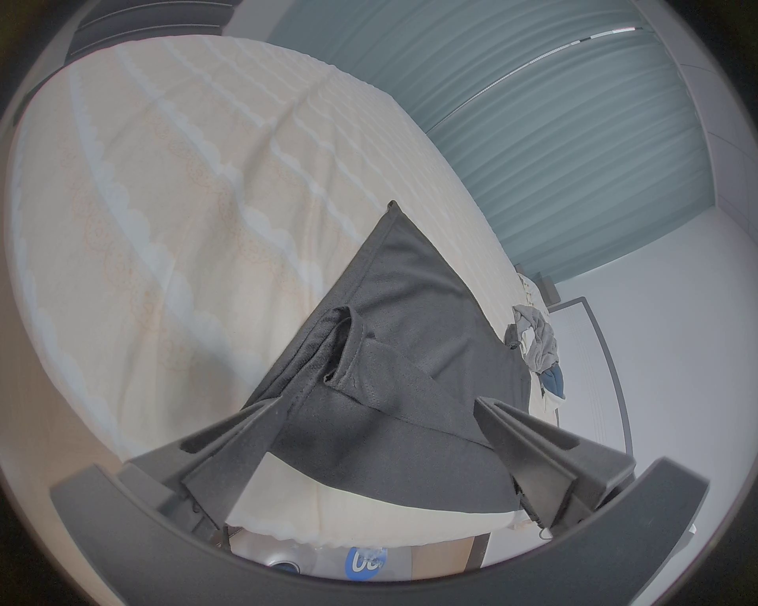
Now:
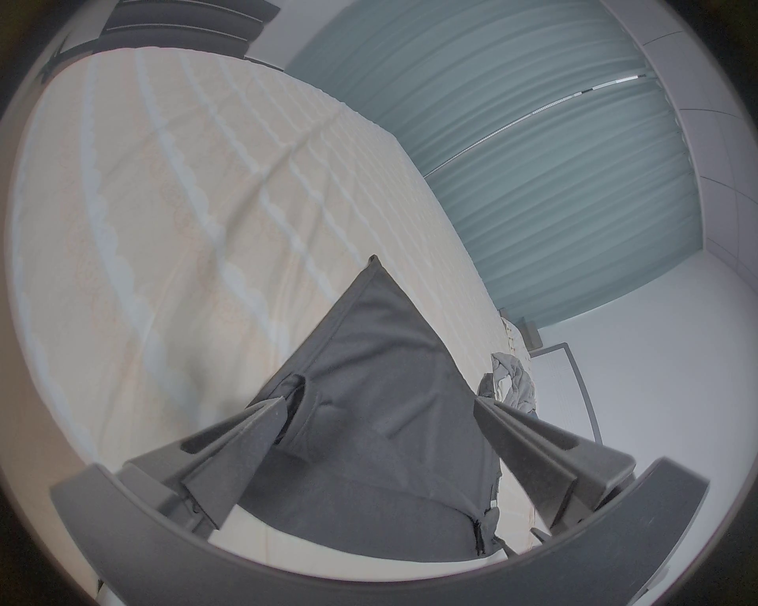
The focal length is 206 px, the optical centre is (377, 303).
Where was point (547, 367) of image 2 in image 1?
[566, 322]
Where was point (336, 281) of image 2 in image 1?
[360, 225]
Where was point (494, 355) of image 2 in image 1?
[515, 308]
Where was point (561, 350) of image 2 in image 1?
[580, 305]
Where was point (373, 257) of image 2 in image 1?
[392, 202]
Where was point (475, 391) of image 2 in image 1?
[502, 339]
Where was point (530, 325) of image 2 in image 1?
[546, 280]
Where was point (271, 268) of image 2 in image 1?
[294, 210]
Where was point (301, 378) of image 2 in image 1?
[343, 311]
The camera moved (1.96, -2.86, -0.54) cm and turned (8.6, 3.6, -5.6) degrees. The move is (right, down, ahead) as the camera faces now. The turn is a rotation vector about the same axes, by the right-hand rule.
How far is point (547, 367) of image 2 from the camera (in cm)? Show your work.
Same point in image 1: (566, 322)
Lens distortion: too large to triangulate
Estimated depth: about 129.0 cm
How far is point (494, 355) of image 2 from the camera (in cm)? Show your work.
Same point in image 1: (515, 308)
Lens distortion: too large to triangulate
Estimated depth: about 69.6 cm
